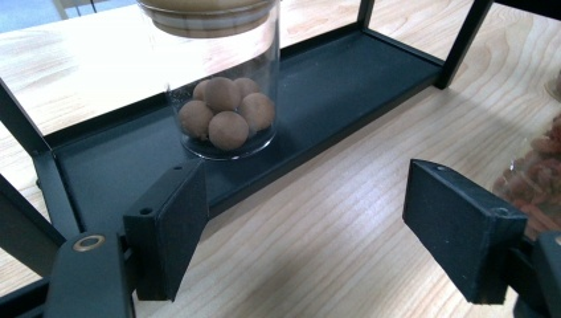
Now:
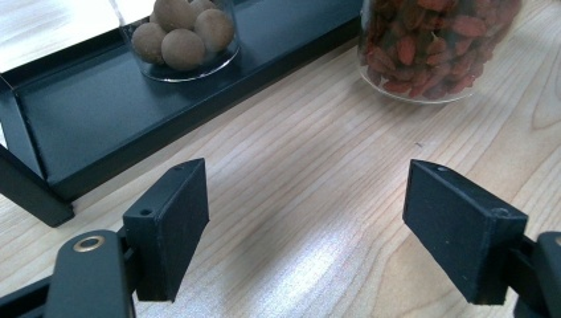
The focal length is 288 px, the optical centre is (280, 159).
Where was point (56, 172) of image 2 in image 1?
hidden
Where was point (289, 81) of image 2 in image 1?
[321, 162]
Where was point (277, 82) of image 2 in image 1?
[310, 162]
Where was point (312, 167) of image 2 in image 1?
[349, 262]
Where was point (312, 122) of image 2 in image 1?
[346, 211]
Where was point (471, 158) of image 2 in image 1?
hidden
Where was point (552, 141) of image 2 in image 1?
out of view
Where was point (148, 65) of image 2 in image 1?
[193, 143]
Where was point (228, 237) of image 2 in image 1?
out of view
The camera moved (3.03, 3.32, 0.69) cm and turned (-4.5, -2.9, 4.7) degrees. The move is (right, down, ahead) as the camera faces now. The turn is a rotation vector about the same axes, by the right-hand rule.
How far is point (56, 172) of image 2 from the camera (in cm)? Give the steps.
In image 1: hidden, so can't triangulate
Depth by eye ~ 13.0 cm
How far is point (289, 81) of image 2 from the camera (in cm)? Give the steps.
In image 1: (321, 162)
Lens distortion: small
With the camera's turn undone = (321, 162) rotated by (4.5, 2.9, -4.7) degrees = (335, 135)
Disparity in y = 135 - 81 = 54 px
Pixels from centre = 135 - 159 = -24 px
Depth = (focal length * move down - pixels from centre * move ahead) / disparity = (288 * 3.32 - (-24) * 0.69) / 54 = (956.16 - (-16.56)) / 54 = 972.72 / 54 = 18.0 cm
